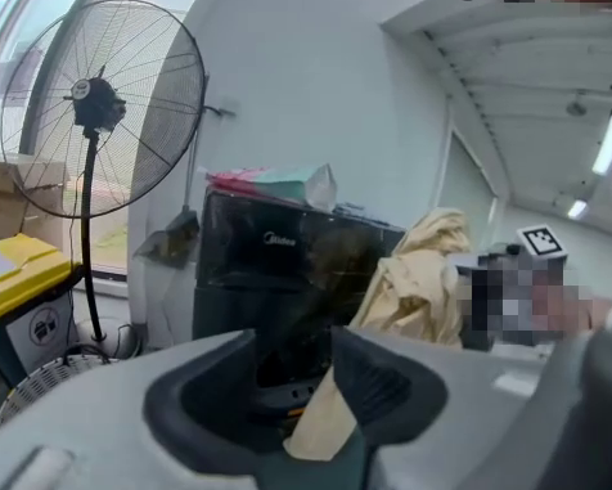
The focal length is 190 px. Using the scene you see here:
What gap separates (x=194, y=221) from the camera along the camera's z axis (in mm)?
829

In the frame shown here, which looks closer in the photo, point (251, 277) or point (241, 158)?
point (251, 277)

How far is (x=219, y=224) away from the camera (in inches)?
9.18

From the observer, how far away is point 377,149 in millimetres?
1271

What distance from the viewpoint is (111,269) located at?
0.940 m

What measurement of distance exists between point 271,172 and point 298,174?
2.10 inches

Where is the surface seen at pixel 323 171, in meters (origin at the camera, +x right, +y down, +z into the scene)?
(0.033, -0.134, 0.340)

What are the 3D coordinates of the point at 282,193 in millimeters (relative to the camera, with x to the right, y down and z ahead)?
(-38, -83, 303)

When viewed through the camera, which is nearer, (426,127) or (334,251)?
(334,251)

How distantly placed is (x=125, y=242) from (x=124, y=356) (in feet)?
2.346

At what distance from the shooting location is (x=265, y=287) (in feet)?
0.940

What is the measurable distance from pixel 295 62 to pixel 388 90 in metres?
0.778

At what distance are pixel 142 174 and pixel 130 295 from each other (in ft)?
2.109

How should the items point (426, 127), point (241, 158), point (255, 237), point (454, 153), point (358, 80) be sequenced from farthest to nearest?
point (454, 153)
point (426, 127)
point (358, 80)
point (241, 158)
point (255, 237)

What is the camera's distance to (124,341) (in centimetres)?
68.2

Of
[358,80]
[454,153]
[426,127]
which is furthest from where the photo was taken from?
[454,153]

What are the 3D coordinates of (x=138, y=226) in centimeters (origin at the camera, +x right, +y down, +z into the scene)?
(-79.4, -7.7, 72.8)

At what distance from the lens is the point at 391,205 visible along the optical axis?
1515 millimetres

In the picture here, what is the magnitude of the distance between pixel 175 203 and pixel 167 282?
1.215 feet

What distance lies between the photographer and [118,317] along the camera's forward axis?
0.808m

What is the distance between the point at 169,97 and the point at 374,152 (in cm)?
128.5

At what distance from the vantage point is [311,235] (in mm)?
294
